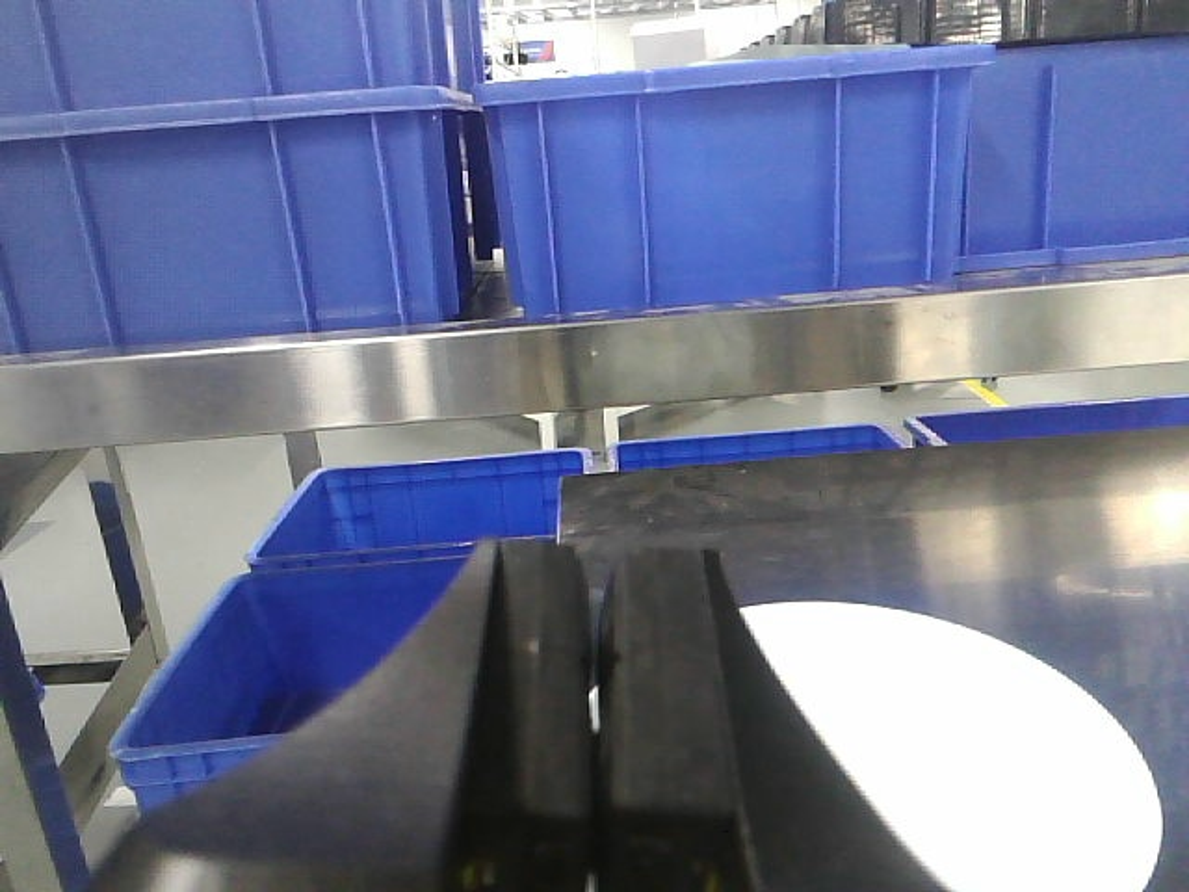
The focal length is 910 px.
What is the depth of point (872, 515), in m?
0.52
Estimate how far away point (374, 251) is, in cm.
63.6
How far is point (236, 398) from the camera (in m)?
0.61
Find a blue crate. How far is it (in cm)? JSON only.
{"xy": [732, 181], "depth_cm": 63.8}
